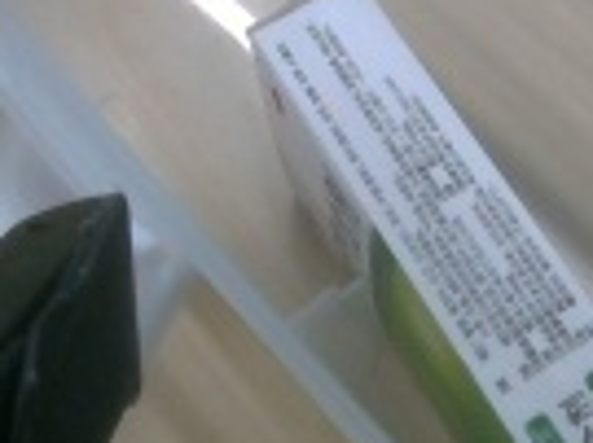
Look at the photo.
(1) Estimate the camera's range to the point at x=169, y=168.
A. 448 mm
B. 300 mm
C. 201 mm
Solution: B
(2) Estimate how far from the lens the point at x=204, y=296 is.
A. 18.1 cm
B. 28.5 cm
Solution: B
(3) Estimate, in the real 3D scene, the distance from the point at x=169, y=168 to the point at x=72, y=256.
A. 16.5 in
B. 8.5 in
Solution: B
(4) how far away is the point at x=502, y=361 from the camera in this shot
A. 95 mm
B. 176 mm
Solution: B
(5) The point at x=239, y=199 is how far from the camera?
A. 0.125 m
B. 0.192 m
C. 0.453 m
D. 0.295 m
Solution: D
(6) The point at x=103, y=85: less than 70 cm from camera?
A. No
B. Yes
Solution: B
